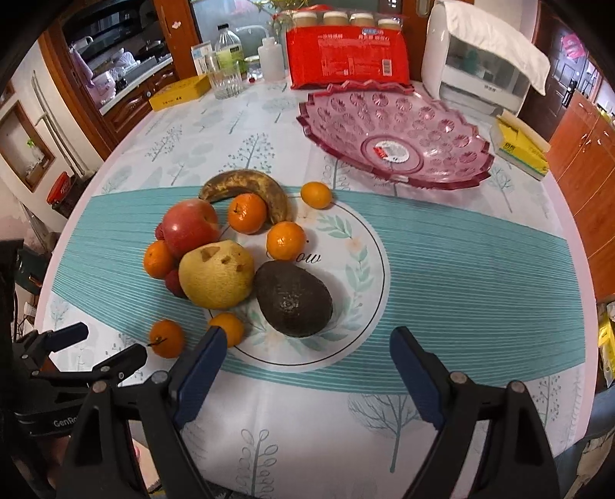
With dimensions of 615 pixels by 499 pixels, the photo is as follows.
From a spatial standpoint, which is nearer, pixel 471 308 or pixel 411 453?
pixel 411 453

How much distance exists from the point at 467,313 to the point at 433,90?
0.498 m

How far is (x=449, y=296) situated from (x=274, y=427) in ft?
0.724

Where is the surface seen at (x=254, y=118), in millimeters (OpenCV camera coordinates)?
(-103, -279, 381)

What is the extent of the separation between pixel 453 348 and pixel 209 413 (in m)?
0.253

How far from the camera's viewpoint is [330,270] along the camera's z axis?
24.0cm

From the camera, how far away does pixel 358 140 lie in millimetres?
324

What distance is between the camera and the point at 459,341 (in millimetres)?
198

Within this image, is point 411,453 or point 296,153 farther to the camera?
point 296,153

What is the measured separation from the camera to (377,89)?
315 mm

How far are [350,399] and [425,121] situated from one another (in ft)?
1.378

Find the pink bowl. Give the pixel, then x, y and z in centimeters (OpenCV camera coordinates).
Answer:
(396, 142), at (14.2, -19.6, 32.3)

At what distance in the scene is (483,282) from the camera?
0.727 feet

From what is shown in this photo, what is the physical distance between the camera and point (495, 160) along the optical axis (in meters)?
0.313

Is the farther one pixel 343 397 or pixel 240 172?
pixel 240 172

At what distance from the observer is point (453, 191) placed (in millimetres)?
280

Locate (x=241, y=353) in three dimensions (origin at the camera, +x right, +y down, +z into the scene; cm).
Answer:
(-6.4, 8.6, 20.9)

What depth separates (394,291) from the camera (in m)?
0.226

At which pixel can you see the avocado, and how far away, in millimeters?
(293,298), 181 millimeters
